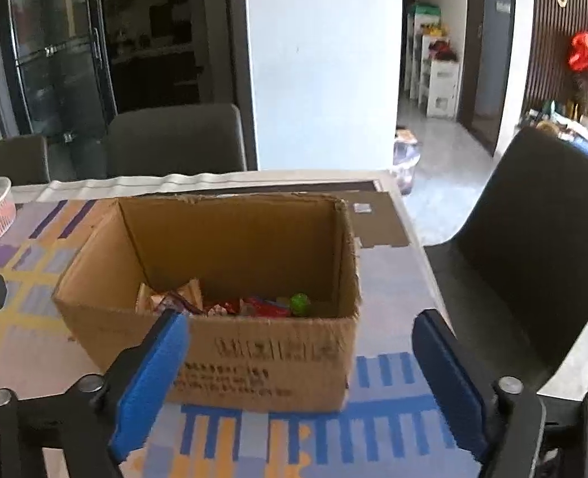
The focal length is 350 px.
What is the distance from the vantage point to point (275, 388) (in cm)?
26.5

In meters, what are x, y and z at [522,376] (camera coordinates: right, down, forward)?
(0.432, 0.271, 0.524)

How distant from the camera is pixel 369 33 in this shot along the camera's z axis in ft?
3.786

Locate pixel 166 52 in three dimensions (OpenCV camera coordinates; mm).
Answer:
(-1286, -1833, 2931)

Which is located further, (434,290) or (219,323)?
(434,290)

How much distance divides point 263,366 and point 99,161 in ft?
6.253

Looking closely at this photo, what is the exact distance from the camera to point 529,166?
1.964 ft

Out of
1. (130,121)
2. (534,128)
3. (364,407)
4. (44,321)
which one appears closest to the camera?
(364,407)

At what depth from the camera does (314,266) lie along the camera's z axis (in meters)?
0.371

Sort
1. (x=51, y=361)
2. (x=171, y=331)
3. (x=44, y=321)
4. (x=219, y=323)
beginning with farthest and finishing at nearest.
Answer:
(x=44, y=321) → (x=51, y=361) → (x=219, y=323) → (x=171, y=331)

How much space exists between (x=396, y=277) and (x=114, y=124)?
0.774 metres

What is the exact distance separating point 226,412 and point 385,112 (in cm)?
133.5

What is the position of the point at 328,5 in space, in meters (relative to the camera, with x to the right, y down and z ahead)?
(0.126, -0.878, 1.096)

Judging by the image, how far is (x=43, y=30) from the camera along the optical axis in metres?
1.221

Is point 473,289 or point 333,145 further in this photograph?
point 333,145

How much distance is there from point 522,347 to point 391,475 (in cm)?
50.1

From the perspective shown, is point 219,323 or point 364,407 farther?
point 364,407

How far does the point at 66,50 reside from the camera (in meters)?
1.306

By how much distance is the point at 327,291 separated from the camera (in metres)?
0.393

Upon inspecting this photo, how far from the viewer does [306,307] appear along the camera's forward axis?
0.377 meters

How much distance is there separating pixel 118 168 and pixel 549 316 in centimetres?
103.1

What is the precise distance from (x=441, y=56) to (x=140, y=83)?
315.5cm

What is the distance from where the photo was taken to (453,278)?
0.751 metres
